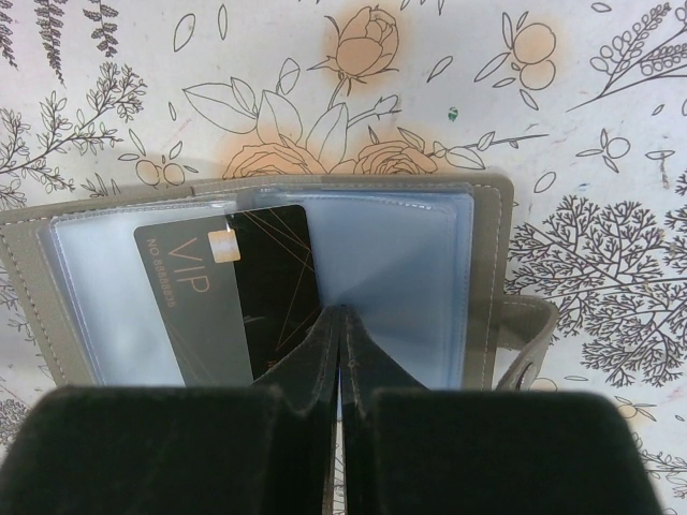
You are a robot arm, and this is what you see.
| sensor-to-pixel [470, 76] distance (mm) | 115 |
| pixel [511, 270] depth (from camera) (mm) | 138 |
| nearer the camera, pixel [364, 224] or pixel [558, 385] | pixel [364, 224] |
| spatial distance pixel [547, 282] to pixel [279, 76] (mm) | 107 |
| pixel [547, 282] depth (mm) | 137 |
